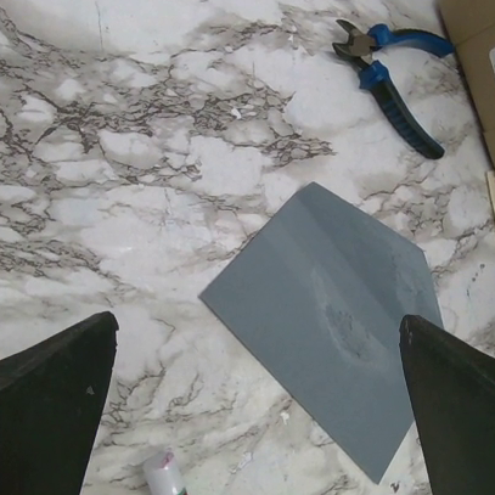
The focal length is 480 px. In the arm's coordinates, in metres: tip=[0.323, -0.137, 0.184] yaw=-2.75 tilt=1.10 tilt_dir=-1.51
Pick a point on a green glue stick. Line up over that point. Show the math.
Green glue stick: at (162, 472)
Where the gripper would land: (117, 325)
Offset right in the image ≈ 0.026 m
Offset up in the image ≈ -0.087 m
Image right, in the arm's axes = (cos(yaw), sin(yaw)) = (cos(-2.75), sin(-2.75)) = (-0.924, -0.382)
Image up, in the arm's axes = (-sin(yaw), cos(yaw)) = (0.382, -0.924)
Move = offset right * image right + offset up * image up = 0.026 * (-0.924, -0.382) + (-0.087) * (0.382, -0.924) = (-0.057, 0.070) m
Goal = tip + move = (0.323, -0.137) + (-0.057, 0.070) = (0.266, -0.067) m
Distance to move = sqrt((-0.057)^2 + 0.070^2) = 0.090 m
Lined up before moving (within 0.02 m)? 0.090 >= 0.02, so no
